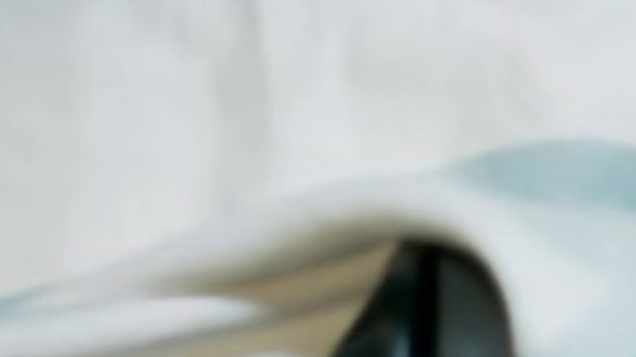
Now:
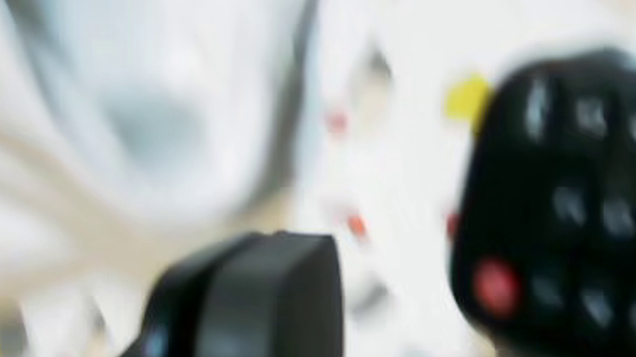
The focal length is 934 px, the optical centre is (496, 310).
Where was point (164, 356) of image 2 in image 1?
on the gripper
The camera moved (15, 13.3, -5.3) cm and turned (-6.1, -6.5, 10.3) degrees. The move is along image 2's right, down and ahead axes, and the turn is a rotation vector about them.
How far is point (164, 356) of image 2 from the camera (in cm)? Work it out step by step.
Match in image 1: it moves with the camera, so can't triangulate
Estimated depth ≈ 8.6 cm
